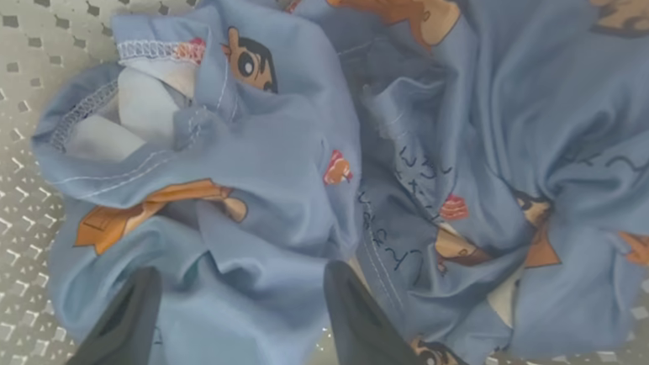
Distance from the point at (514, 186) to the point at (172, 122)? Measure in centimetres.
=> about 11 centimetres
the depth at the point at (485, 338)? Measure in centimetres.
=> about 17 centimetres
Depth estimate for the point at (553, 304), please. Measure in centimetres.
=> about 15 centimetres
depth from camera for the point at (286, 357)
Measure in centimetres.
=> about 12 centimetres
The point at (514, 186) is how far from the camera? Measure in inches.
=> about 6 inches
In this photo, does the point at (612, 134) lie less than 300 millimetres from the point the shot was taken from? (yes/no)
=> yes
